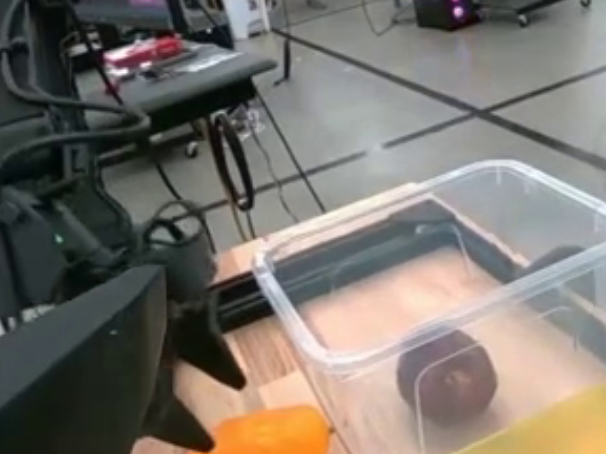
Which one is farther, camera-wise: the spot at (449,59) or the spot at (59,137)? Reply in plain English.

The spot at (449,59) is the more distant one.

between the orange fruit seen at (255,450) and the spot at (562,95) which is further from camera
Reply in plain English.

The more distant is the spot at (562,95).

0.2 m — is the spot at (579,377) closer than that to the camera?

no

